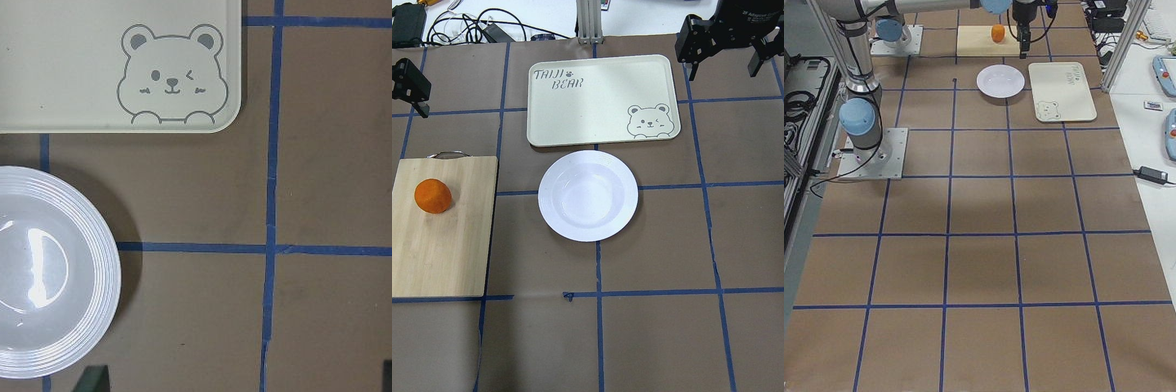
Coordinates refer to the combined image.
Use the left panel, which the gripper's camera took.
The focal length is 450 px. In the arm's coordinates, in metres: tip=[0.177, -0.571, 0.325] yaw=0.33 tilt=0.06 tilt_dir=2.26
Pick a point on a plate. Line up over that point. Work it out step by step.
Plate: at (11, 272)
Where the gripper would land: (229, 253)
Offset right in the picture ≈ -0.239 m
Offset up in the picture ≈ -0.015 m
Picture right, in the arm's axes = (cos(yaw), sin(yaw)) = (cos(0.33), sin(0.33)) = (0.946, 0.324)
Picture up, in the arm's axes = (-sin(yaw), cos(yaw)) = (-0.324, 0.946)
Move = offset right × picture right + offset up × picture up = -0.239 × (0.946, 0.324) + (-0.015) × (-0.324, 0.946) = (-0.221, -0.092) m
New position = tip + move = (0.177, -0.571) + (-0.221, -0.092) = (-0.044, -0.663) m
Distance to move = √((-0.221)² + (-0.092)²) = 0.239 m
Lined up before moving (within 0.02 m)? 0.239 ≥ 0.02, so no
